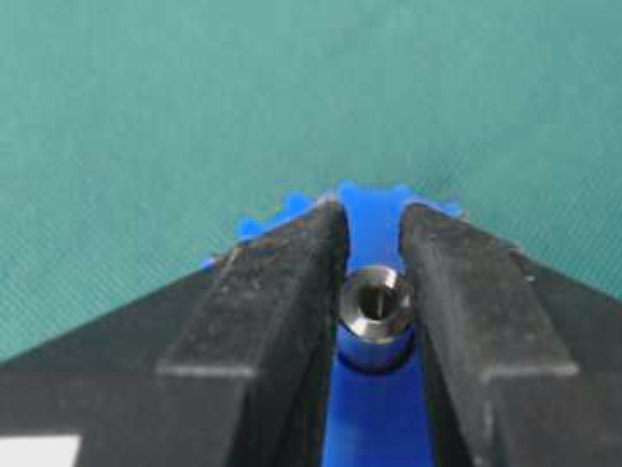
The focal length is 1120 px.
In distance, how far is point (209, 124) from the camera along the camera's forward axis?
234mm

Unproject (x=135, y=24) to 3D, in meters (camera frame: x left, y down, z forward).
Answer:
(0.038, -0.045, 0.242)

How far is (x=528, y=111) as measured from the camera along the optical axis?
238 millimetres

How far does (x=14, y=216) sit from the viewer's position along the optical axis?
0.738 feet

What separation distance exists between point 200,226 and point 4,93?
51 millimetres

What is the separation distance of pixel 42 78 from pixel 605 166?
12.0 cm

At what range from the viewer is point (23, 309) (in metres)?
0.218

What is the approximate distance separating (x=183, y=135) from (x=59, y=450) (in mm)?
163

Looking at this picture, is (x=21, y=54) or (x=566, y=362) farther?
(x=21, y=54)

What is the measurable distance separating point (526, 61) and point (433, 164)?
3.4cm

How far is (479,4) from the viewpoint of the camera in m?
0.248

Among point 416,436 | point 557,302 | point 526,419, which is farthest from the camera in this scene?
point 416,436

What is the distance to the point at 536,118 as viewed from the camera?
0.238 meters

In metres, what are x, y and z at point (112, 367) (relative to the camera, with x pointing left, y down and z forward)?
(0.015, 0.010, 0.086)

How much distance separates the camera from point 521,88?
0.788 feet

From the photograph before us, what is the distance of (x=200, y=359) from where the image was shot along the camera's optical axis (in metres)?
0.087

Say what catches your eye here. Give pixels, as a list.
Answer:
- shaft (378, 302)
